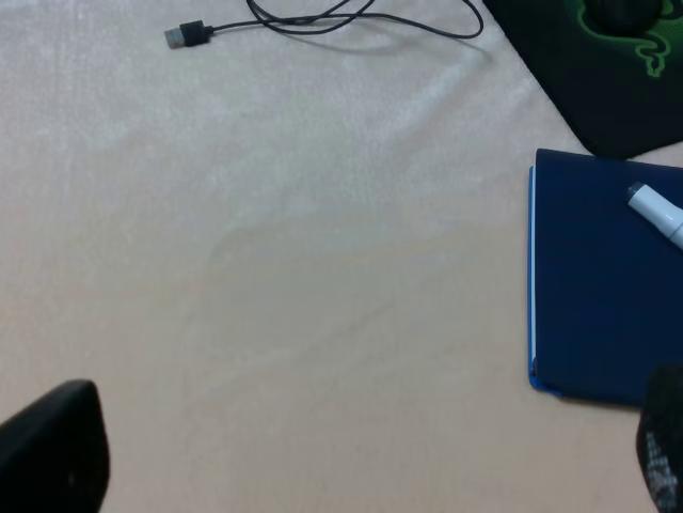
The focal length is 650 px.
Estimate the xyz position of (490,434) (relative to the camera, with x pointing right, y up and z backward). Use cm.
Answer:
(7.9, -9.6, -34.5)

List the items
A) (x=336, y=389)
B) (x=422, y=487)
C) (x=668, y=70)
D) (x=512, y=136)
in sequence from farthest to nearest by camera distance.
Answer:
1. (x=668, y=70)
2. (x=512, y=136)
3. (x=336, y=389)
4. (x=422, y=487)

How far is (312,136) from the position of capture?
44.8 centimetres

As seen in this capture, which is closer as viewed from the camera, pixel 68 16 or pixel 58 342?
pixel 58 342

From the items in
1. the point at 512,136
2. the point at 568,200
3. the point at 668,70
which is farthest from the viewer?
the point at 668,70

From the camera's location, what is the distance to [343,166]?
435mm

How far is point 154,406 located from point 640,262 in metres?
0.289

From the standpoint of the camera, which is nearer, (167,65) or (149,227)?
(149,227)

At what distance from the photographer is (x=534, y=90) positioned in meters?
0.472

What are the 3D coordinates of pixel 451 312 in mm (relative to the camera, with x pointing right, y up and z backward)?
(65, -35, -381)

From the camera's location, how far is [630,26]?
499mm

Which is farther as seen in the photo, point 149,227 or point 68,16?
point 68,16

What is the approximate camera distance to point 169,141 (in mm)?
444

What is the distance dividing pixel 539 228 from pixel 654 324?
0.083m

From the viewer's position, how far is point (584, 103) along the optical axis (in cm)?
46.6

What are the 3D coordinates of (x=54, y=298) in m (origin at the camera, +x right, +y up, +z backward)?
(-0.167, -0.027, -0.383)

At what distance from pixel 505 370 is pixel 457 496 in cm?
7.4

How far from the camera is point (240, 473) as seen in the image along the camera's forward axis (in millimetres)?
334

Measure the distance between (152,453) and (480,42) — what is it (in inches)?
14.54

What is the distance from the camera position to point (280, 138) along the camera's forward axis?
44.7 centimetres

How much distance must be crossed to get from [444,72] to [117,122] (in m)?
0.236

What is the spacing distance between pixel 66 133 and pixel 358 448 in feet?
0.944

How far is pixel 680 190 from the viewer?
0.410 meters
